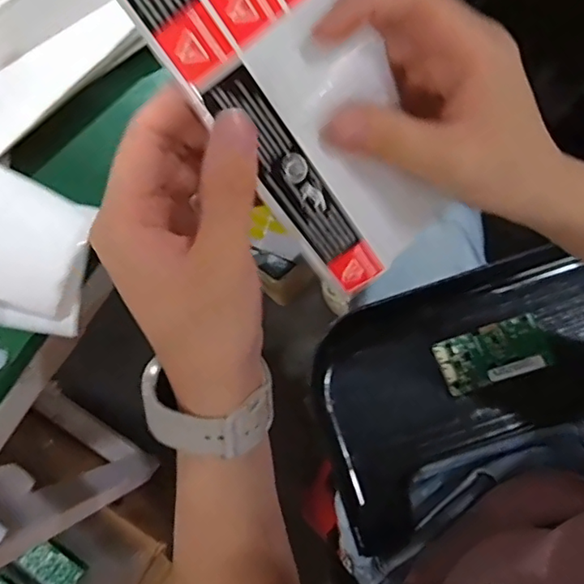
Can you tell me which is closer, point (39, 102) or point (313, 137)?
point (313, 137)

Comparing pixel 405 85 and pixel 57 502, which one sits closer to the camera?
pixel 405 85

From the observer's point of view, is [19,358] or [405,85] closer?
[405,85]

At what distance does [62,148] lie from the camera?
1.075ft

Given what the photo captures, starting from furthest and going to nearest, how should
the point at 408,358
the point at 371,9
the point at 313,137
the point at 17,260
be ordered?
the point at 408,358 > the point at 17,260 > the point at 313,137 > the point at 371,9

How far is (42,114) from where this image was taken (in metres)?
0.33

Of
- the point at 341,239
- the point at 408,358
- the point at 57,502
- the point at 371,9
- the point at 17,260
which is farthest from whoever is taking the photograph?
the point at 57,502

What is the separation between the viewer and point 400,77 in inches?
9.87

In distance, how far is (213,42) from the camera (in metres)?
0.21

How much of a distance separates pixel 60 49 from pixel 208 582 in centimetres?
31.4

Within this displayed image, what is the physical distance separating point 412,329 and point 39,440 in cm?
60.4

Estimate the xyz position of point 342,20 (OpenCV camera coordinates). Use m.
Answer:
(0.019, -0.101, 0.210)

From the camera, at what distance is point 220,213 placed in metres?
0.21

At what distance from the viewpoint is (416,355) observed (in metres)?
0.53

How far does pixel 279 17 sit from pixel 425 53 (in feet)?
0.21

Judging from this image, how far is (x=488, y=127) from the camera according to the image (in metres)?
0.23

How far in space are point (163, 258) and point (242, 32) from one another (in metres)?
0.09

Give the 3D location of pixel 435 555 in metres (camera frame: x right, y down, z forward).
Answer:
(0.108, 0.197, 0.421)

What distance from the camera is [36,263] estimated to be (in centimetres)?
30.9

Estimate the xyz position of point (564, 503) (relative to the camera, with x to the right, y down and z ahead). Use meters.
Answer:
(0.179, 0.139, 0.370)

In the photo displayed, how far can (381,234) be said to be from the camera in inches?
10.41

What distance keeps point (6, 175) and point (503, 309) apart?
415 mm
